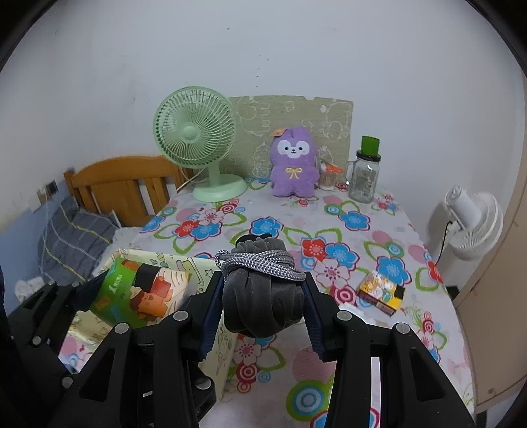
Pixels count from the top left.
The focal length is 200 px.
<question>Hey, quick one: is the purple plush toy or the colourful small box at [377, 290] the smaller object in real life? Return JSON.</question>
<answer>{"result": "colourful small box"}</answer>
<question>Imagine someone sliding the purple plush toy over to the green packet. Right or left, in the image? Return JSON.</question>
<answer>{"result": "left"}</answer>
<question>Within the camera frame, is the purple plush toy situated up or down from the colourful small box at [377, 290]? Return JSON.</question>
<answer>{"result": "up"}</answer>
<question>The colourful small box at [377, 290] is where the purple plush toy needs to go. Does it have to move closer to the camera or farther from the camera? Return JSON.</question>
<answer>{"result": "closer"}</answer>
<question>Is the green packet to the right of the colourful small box at [377, 290] or to the left of it, in the image? Return JSON.</question>
<answer>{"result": "left"}</answer>
<question>With respect to the camera, is the colourful small box at [377, 290] moved farther or closer when it's brought to the green packet? Return JSON.</question>
<answer>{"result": "closer"}</answer>
<question>Against the green packet, is the purple plush toy down or up in the picture? Return JSON.</question>
<answer>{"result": "up"}</answer>
